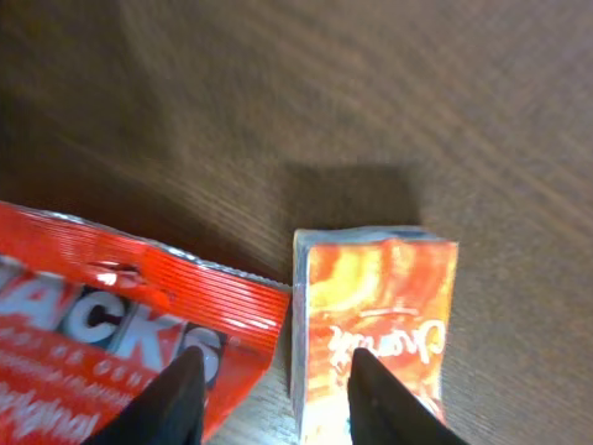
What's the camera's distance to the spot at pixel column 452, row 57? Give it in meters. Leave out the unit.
0.153
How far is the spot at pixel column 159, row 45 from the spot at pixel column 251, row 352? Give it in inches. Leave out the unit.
4.4
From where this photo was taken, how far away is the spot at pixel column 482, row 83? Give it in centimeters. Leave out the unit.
15.7
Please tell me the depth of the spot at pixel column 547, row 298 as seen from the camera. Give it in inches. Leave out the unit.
6.9
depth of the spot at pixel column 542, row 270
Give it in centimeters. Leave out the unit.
17.3
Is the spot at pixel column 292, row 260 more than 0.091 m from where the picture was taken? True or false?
True.
